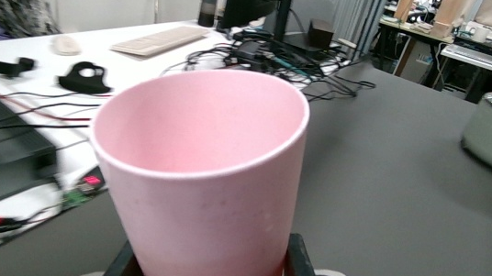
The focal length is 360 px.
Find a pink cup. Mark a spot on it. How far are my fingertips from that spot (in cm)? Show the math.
Where the fingertips would meet: pixel (216, 266), depth ≈ 16.4 cm
Pink cup: pixel (200, 149), depth ≈ 15.7 cm
Ahead = object depth - fingertip depth = 15.7 - 16.4 = -0.7 cm
Right of the fingertips ≈ -0.6 cm
Down from the fingertips ≈ -5.5 cm
Straight-line distance = √(ahead² + right² + down²) = √((-0.7)² + (-0.6)² + (-5.5)²) = 5.6 cm
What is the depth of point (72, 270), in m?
0.406
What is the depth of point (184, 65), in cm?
107.1
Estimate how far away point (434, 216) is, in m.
0.631
